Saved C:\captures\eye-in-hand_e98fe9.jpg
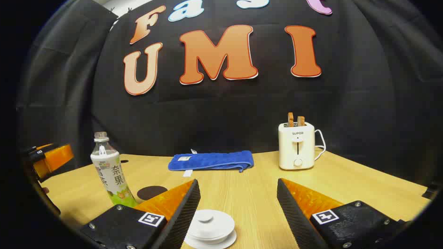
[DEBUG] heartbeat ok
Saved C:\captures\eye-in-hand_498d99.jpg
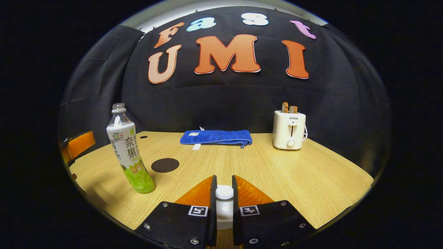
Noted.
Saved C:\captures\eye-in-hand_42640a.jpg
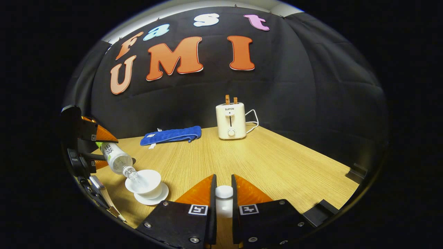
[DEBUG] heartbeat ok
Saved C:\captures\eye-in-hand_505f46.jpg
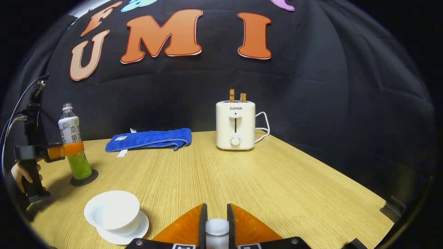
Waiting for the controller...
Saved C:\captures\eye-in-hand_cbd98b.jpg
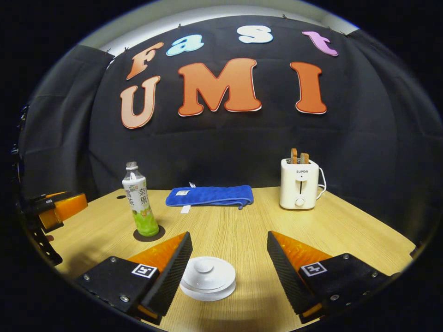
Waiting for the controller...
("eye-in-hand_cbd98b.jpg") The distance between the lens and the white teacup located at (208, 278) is 0.134m.
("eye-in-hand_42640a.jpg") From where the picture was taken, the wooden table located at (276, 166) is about 0.242m away.
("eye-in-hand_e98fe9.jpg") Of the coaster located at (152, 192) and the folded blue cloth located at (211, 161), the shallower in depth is the coaster.
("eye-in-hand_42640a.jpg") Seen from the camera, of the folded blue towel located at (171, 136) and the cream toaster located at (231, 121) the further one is the folded blue towel.
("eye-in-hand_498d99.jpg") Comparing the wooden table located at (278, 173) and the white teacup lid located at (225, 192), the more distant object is the wooden table.
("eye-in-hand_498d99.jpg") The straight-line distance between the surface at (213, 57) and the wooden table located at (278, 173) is 0.697m.
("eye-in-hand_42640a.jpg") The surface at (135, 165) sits 0.279m from the camera.
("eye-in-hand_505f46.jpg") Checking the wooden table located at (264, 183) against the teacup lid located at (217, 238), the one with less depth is the teacup lid.
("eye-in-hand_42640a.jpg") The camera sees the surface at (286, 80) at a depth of 0.557m.
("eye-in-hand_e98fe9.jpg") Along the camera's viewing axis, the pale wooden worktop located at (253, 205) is 0.281m out.
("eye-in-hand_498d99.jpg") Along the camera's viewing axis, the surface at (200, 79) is 0.601m out.
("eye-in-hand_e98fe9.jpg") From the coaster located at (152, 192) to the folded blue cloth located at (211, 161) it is 0.273m.
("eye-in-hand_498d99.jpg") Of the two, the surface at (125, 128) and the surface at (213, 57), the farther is the surface at (213, 57).
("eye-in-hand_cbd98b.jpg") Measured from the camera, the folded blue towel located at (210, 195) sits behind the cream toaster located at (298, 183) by 0.142m.
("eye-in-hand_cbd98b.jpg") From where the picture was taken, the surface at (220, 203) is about 0.521m away.
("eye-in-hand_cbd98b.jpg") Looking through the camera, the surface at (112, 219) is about 0.377m away.
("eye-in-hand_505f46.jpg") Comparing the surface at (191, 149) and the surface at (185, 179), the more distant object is the surface at (191, 149).
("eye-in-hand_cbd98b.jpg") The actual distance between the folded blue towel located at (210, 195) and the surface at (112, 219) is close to 0.384m.
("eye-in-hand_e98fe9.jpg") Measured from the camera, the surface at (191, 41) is 0.639m away.
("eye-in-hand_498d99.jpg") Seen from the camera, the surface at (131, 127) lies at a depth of 0.125m.
